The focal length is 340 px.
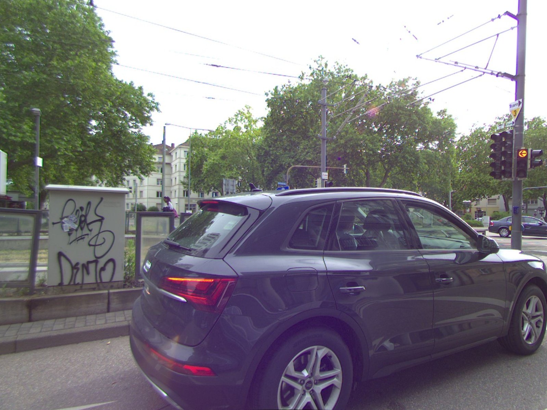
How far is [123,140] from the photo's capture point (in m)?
31.7

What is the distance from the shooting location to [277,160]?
5434 cm

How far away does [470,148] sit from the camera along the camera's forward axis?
71.9m

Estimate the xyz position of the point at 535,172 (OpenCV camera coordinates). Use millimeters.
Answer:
(47964, -5820, 58838)

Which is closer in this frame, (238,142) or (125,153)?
(125,153)

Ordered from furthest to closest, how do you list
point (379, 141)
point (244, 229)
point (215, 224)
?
point (379, 141) → point (215, 224) → point (244, 229)

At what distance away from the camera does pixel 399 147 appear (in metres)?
36.9

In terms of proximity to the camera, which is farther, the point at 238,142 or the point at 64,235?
the point at 238,142

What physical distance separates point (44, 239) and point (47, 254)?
169 millimetres

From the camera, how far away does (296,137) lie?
4552cm

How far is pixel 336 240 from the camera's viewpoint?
142 inches

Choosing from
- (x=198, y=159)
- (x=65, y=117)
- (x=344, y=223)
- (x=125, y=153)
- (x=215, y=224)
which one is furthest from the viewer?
(x=198, y=159)

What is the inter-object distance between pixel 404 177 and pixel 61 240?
51251 millimetres

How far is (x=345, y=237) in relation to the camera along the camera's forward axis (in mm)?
3572

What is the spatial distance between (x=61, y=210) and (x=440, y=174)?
4447cm

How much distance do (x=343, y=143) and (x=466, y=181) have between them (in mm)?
50789

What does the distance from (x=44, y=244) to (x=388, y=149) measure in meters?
36.2

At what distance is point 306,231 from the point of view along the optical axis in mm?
2429

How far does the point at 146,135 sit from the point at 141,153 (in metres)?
1.80

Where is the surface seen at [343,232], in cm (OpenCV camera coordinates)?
(81, 30, 386)

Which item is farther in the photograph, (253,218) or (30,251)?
(30,251)

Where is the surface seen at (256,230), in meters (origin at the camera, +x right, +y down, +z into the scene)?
(-0.11, 0.16, 2.14)

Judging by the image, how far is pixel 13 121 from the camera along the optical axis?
77.1 ft
